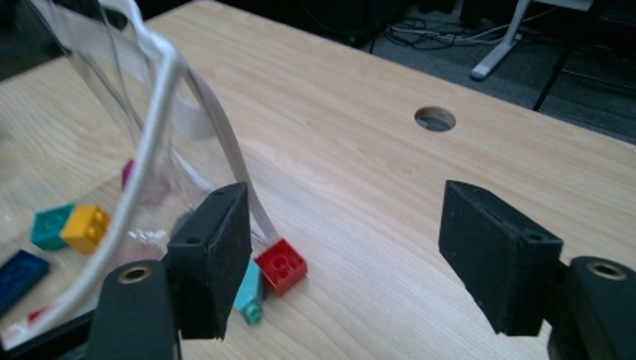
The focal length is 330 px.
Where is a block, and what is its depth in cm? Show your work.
Location: (281, 263)
Edges: (267, 249), (294, 283)
Size in pixels = sqrt((294 - 267)**2 + (283 - 249)**2) = 43 px
Physical size ~ 3.5 cm
Depth = focal length * physical size / size in pixels = 330 * 3.5 / 43 = 26.9 cm
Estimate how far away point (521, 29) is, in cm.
180.0
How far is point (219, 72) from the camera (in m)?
0.480
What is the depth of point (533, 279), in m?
0.068
